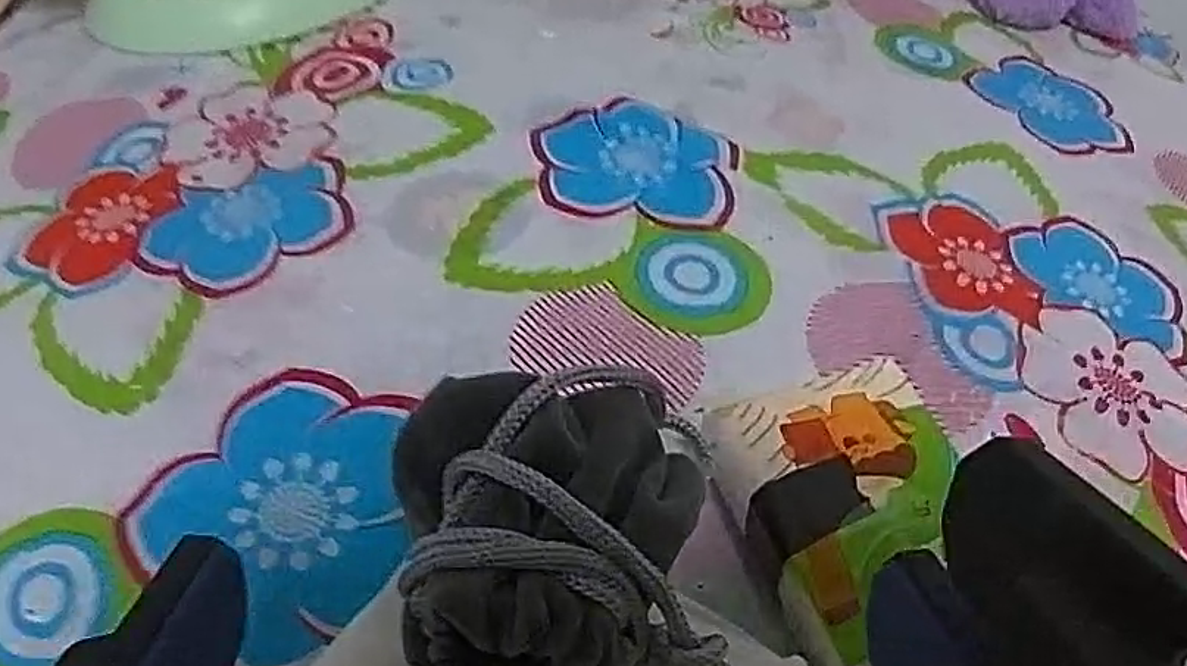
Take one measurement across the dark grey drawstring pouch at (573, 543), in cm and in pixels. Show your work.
True size ≈ 4.8 cm
Edges: (408, 560), (690, 531)
Apparent size = √((690 - 408)² + (560 - 531)²) = 283 px
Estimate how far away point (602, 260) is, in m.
0.281
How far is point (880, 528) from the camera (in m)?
0.180
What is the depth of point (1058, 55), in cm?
42.7
